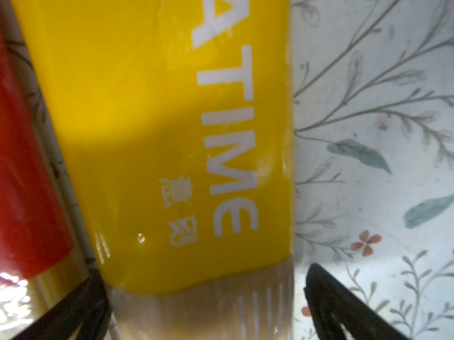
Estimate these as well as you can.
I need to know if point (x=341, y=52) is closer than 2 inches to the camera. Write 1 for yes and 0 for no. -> 0
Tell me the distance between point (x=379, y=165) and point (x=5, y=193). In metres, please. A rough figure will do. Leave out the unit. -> 0.15
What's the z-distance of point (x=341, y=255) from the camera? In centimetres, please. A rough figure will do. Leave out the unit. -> 11
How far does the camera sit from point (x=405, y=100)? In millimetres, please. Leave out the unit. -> 88
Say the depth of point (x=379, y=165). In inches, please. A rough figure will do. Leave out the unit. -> 4
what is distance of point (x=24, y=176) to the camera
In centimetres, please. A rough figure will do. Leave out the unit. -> 7
